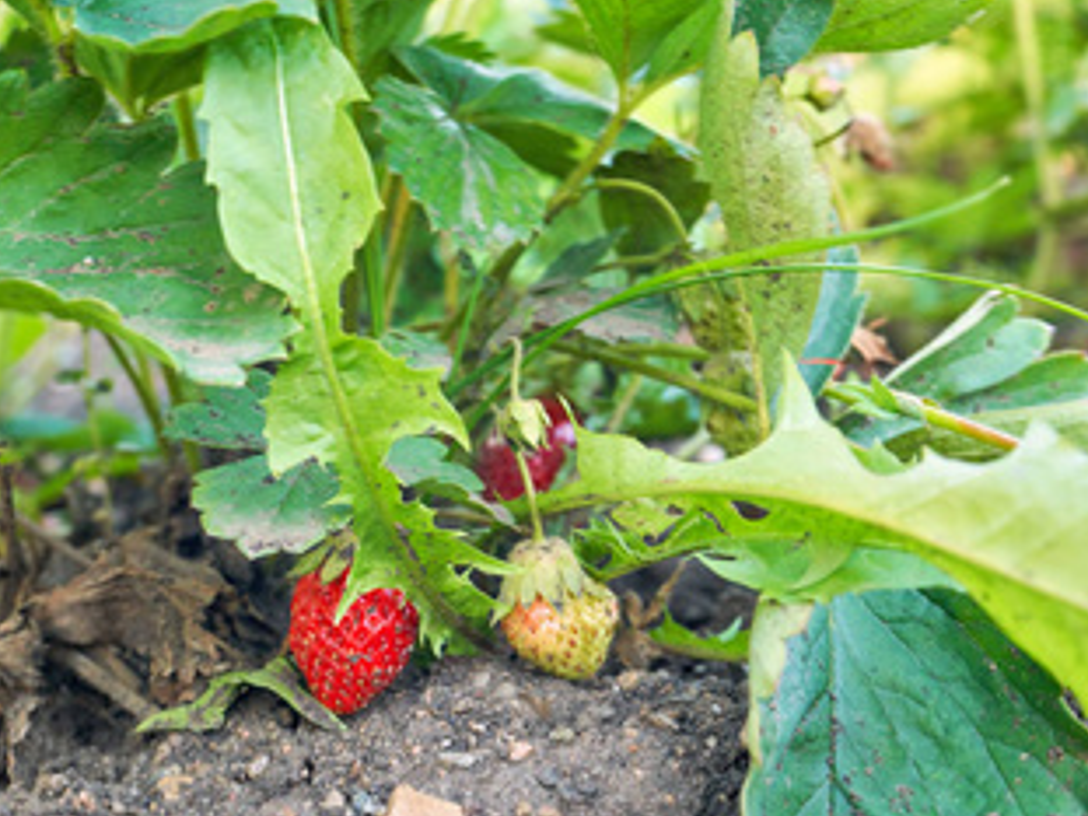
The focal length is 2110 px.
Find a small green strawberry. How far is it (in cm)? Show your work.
Pixel: (557, 611)
Opposite edges: (526, 544), (585, 677)
Size in the image = √((585 - 526)² + (677 - 544)²) = 145 px
Physical size ≈ 2.9 cm
Distance = focal length · physical size / size in the image = 2110 · 2.9 / 145 = 42.2 cm
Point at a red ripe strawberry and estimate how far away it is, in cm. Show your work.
Pixel: (348, 642)
Opposite edges: (309, 572), (379, 691)
Size in the image = √((379 - 309)² + (691 - 572)²) = 138 px
Physical size ≈ 2.7 cm
Distance = focal length · physical size / size in the image = 2110 · 2.7 / 138 = 41.3 cm
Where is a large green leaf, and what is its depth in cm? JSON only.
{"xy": [1012, 555], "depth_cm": 35.0}
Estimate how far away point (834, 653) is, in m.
0.419
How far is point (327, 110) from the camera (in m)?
0.386
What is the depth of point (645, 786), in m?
0.409
